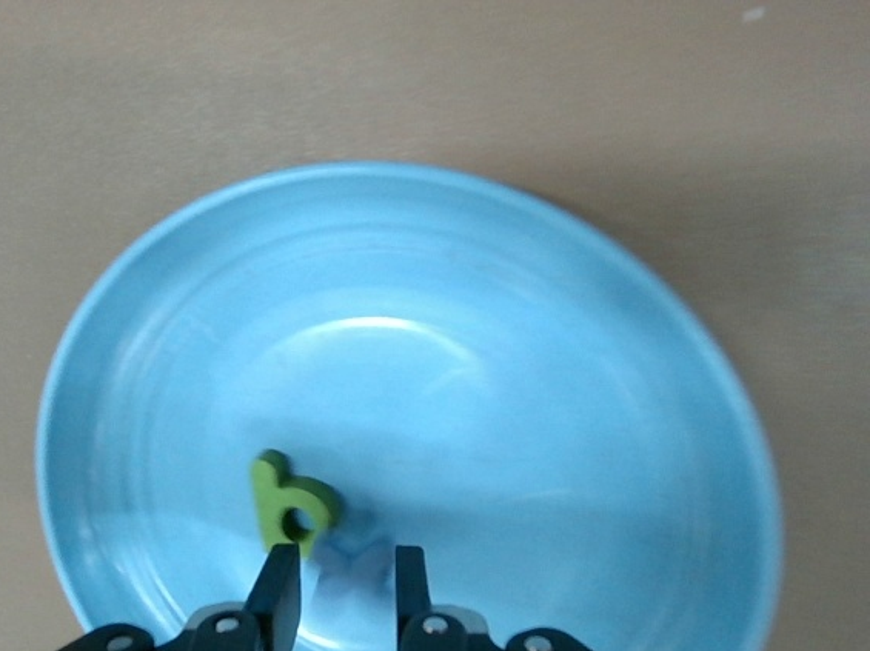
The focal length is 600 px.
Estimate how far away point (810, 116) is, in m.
0.136
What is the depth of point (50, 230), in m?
0.182
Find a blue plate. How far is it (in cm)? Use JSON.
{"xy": [455, 354], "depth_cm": 16.4}
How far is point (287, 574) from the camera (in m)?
0.144
